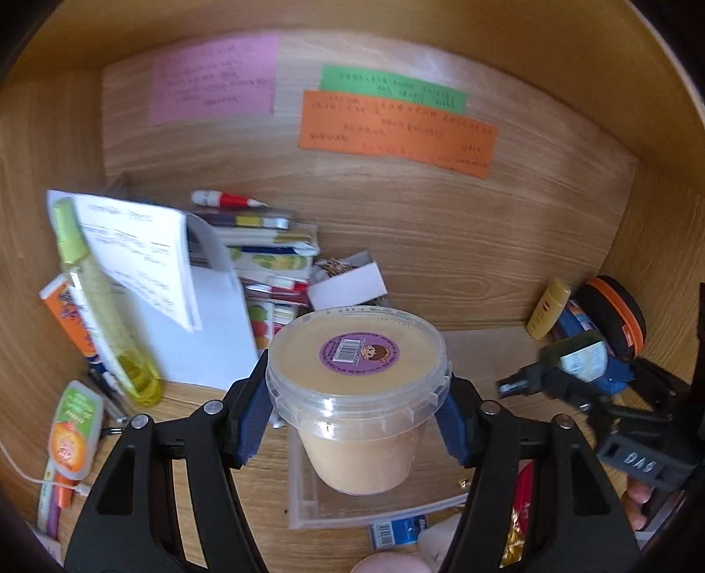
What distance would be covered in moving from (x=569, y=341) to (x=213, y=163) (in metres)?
0.358

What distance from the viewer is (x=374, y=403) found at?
2.80 inches

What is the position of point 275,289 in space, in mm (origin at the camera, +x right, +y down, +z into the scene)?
(-55, 3, 186)

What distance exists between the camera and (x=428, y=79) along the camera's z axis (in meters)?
0.201

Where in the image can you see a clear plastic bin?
(303,494)

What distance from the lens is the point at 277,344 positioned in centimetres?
9.7

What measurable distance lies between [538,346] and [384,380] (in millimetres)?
397

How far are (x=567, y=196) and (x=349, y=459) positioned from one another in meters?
0.402

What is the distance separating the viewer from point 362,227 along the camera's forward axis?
296 millimetres

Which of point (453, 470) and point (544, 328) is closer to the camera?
point (453, 470)

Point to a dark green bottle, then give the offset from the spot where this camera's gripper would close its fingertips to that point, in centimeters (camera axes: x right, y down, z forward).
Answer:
[576,359], offset (15.1, 1.5, 0.0)

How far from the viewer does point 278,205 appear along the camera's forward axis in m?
0.274

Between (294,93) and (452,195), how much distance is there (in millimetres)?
200

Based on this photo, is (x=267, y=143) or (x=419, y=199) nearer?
(x=267, y=143)

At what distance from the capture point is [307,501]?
0.535 ft

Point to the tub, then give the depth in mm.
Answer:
[356,396], 72 mm

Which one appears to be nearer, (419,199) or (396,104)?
(396,104)

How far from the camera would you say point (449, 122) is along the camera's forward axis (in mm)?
228

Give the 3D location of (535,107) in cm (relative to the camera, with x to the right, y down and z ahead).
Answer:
(21.1, -20.5, 20.8)

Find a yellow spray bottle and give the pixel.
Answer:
(106, 317)

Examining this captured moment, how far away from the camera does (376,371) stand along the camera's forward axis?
84 mm
